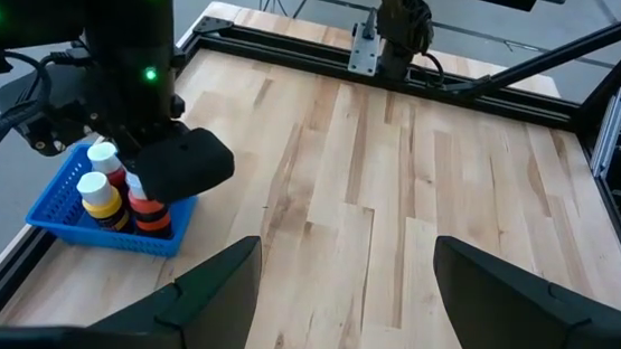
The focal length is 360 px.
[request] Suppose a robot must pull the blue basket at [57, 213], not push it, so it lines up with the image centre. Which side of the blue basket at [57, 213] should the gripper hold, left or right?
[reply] Right.
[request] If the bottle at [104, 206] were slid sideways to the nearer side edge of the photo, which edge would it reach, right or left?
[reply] Left.
